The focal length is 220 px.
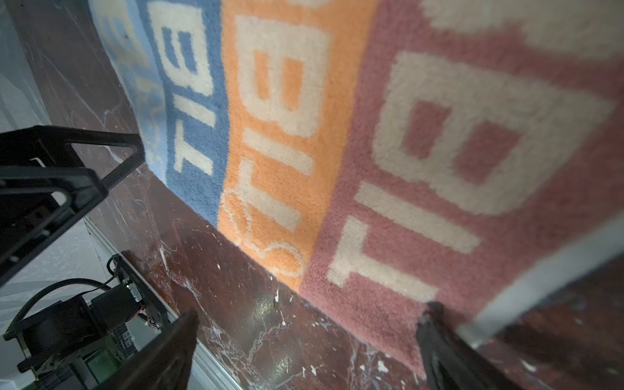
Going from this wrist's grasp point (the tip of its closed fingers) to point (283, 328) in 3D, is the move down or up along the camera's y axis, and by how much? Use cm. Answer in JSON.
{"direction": "down", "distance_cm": 5.0}

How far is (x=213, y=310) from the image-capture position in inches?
10.10

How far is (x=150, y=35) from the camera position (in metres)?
0.118

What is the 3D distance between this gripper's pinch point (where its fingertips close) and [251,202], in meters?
0.060

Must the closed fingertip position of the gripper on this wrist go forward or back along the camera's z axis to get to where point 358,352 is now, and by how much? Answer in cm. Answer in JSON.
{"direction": "forward", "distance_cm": 4.3}

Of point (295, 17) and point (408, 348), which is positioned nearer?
point (295, 17)

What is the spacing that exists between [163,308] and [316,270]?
386 mm

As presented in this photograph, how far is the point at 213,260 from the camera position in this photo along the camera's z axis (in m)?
0.214

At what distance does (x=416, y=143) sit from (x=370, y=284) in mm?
63

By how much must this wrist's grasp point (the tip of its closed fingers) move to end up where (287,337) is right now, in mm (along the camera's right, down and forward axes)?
(-12, 58, 86)

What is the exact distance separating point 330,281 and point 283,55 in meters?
0.099

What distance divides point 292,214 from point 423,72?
0.074 m

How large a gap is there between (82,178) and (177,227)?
142 mm

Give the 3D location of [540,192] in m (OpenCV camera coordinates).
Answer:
(0.067, -0.001, 0.062)

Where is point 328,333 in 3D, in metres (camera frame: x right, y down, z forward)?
(0.016, 0.087, 0.149)

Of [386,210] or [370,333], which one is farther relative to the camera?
[370,333]

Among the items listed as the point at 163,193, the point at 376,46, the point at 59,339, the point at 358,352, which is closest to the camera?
the point at 376,46

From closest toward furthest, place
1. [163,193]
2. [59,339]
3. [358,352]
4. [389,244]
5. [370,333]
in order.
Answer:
[389,244] → [370,333] → [358,352] → [163,193] → [59,339]

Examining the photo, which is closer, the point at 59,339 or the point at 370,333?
the point at 370,333

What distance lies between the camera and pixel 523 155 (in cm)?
6.1

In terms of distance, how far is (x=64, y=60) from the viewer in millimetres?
278

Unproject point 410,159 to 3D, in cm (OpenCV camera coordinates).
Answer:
(3.7, -1.2, 7.6)

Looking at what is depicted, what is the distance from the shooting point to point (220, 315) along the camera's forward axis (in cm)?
24.8

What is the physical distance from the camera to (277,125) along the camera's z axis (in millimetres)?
92

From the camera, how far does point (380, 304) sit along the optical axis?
10.4 cm

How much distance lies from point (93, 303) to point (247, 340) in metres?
0.335

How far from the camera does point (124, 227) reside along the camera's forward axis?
1.200 ft
